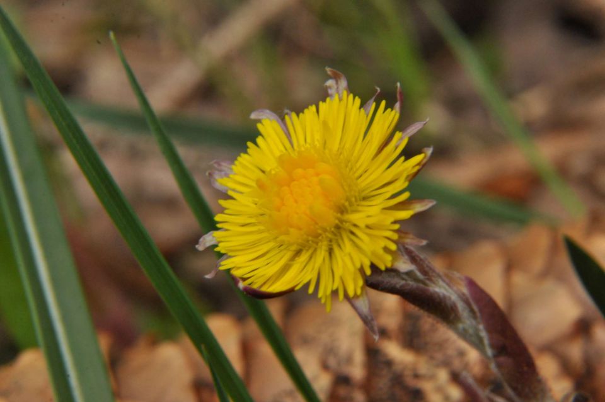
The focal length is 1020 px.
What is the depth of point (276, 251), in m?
0.12
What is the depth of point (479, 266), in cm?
15.5
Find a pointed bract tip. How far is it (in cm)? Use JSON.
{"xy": [258, 292], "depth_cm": 10.8}
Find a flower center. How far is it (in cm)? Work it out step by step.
Pixel: (302, 196)
Edge pixels: (291, 241), (311, 152)
Apparent size = sqrt((311 - 291)**2 + (241 - 152)**2) = 91 px
True size ~ 1.0 cm
Distance = focal length * true size / apparent size = 1020 * 1.0 / 91 = 11.2 cm
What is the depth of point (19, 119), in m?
0.14
